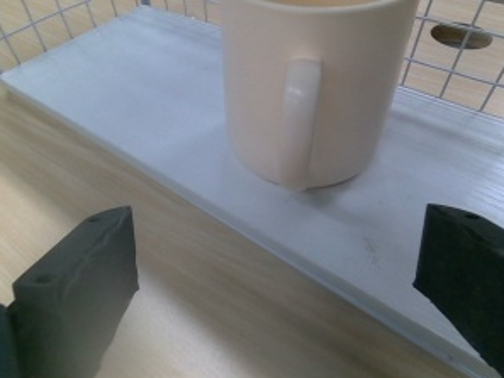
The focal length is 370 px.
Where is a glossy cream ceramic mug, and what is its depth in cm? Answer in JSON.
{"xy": [314, 50], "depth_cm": 13.4}
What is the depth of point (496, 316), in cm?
7.4
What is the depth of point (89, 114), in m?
0.242
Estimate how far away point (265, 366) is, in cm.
15.1
